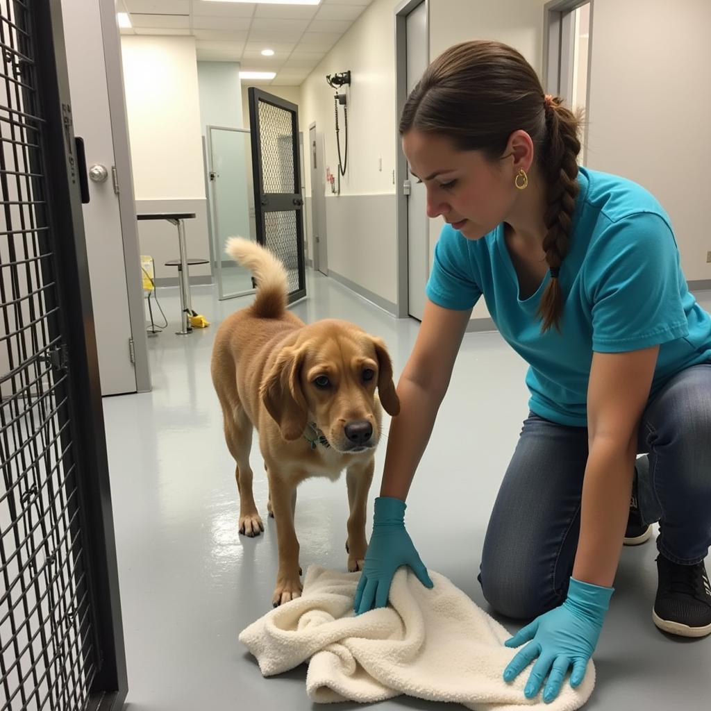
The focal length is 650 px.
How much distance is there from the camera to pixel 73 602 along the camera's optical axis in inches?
38.0

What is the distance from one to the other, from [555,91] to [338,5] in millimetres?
2805

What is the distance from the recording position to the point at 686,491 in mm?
1239

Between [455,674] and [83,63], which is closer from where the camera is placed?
[455,674]

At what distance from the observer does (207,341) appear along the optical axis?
4.58 meters

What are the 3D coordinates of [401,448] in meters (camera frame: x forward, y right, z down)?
(1.47, 0.10, 0.21)

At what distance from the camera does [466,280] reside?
150 cm

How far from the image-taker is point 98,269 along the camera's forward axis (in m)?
3.15

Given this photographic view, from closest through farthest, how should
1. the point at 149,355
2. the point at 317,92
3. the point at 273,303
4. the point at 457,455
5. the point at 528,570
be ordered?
the point at 528,570 < the point at 273,303 < the point at 457,455 < the point at 149,355 < the point at 317,92

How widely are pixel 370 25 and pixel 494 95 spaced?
5481 mm

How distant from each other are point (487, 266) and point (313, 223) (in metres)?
8.58

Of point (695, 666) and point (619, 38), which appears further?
point (619, 38)

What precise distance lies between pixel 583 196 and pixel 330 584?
970mm

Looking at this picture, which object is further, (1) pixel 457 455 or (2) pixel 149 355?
(2) pixel 149 355

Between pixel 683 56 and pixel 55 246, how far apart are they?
500 centimetres

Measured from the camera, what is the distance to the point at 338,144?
23.4 ft

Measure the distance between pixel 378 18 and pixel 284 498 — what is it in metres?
5.30

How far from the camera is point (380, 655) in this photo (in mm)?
1183

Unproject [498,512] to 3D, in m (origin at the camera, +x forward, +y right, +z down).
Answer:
(1.53, 0.34, 0.37)

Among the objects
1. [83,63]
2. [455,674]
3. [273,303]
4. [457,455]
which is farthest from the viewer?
[83,63]

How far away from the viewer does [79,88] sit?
2893 mm

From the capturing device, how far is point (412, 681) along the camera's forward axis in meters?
1.15

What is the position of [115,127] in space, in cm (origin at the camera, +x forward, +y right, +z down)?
(296, -109, -104)
